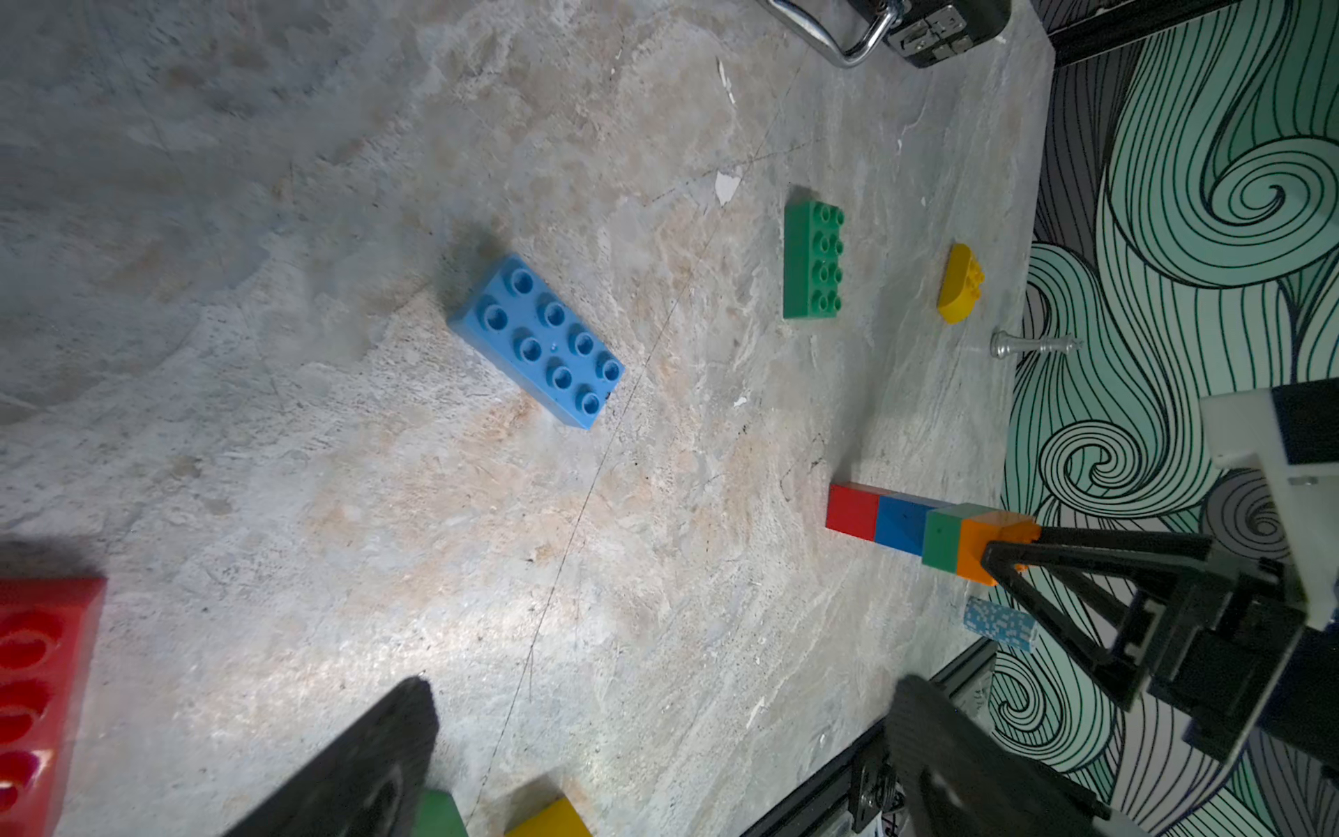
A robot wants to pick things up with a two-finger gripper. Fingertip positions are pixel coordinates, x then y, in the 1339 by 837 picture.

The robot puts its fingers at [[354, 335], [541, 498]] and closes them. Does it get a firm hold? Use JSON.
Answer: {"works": false, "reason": "misses"}

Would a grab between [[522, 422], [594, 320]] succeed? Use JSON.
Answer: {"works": true}

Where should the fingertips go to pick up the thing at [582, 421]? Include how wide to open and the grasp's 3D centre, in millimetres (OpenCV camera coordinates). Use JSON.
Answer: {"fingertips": [[497, 405], [573, 296]], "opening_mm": 54, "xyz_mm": [-51, -30, 194]}

